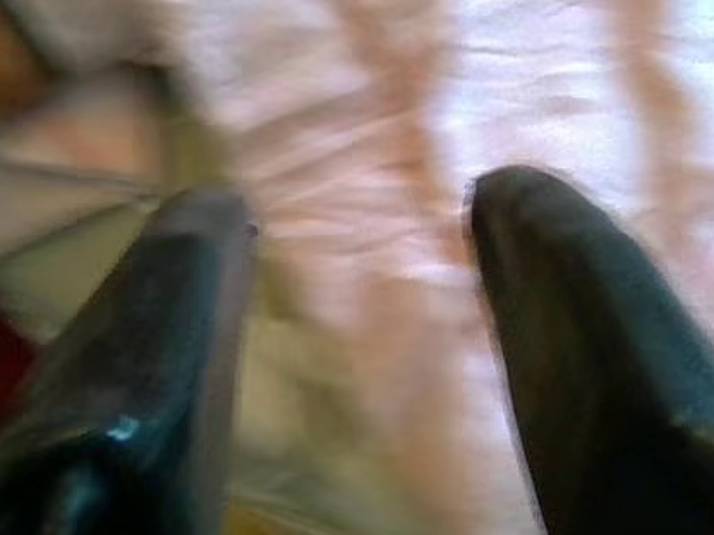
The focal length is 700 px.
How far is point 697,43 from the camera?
0.845 feet

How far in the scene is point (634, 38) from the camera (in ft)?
0.84

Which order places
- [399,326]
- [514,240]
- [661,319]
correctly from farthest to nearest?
[399,326] > [514,240] > [661,319]

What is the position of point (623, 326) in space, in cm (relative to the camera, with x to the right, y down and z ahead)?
(2.4, 0.5, 6.2)

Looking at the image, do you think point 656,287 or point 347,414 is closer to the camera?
point 656,287

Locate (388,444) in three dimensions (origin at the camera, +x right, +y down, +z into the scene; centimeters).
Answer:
(1.0, 6.0, 22.9)

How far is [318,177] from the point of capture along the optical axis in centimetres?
23.1

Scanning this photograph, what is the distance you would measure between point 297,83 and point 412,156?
4.7cm

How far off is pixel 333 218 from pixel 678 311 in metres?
0.17

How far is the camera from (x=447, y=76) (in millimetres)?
237

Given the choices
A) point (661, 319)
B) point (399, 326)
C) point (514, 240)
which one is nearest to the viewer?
point (661, 319)

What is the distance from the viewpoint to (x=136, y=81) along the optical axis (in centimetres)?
23.8

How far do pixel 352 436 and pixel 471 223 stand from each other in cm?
15.6

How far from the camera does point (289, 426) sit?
25.8 centimetres

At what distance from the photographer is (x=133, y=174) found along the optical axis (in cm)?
25.1

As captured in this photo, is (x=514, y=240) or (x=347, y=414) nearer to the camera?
(x=514, y=240)

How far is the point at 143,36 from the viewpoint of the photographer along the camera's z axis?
0.22 metres

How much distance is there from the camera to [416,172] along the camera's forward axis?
0.23m

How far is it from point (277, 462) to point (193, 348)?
0.23m

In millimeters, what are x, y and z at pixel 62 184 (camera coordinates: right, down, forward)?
(-111, -31, 252)

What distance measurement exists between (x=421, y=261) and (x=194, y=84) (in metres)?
0.10

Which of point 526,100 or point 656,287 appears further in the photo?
point 526,100

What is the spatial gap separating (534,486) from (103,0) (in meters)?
0.21
